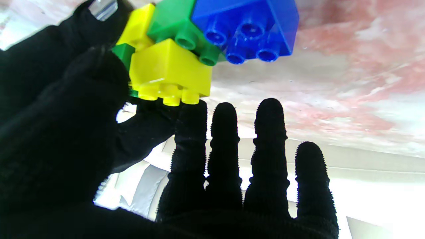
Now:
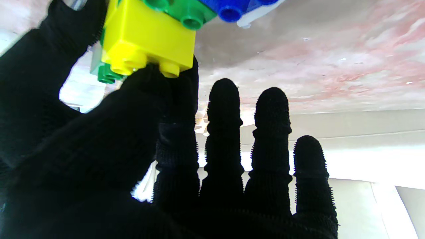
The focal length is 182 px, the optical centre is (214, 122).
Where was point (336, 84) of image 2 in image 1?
[309, 119]
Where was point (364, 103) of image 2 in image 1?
[331, 138]
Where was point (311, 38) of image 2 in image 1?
[295, 82]
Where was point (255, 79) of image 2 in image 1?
[241, 101]
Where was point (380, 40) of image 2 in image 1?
[348, 95]
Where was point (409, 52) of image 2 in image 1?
[369, 108]
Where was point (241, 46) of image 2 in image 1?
[236, 74]
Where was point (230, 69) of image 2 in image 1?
[221, 89]
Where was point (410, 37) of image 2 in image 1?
[371, 97]
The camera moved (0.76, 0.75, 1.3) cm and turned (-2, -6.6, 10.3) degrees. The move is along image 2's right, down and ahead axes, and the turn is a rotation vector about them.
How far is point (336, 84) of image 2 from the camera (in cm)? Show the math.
In image 1: (309, 119)
Lens distortion: small
With the camera's turn undone = (309, 119) rotated by (2, 6.6, -10.3) degrees = (335, 92)
Parallax in y = 92 − 84 = 8 px, too small to triangulate
Depth by eye ≈ 21.4 cm
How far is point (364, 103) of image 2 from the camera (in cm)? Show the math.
In image 1: (331, 138)
Lens distortion: small
With the camera's turn undone = (331, 138) rotated by (2, 6.6, -10.3) degrees = (364, 108)
Parallax in y = 108 − 103 = 5 px, too small to triangulate
Depth by eye ≈ 29.3 cm
